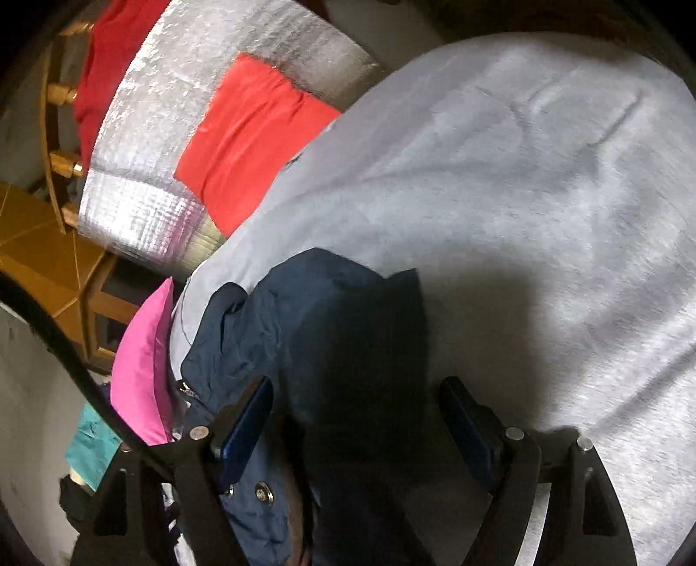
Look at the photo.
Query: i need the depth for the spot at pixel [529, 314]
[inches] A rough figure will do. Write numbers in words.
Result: Four inches.
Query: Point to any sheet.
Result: [522, 196]
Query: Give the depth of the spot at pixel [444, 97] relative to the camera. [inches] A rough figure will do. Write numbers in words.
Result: Seven inches.
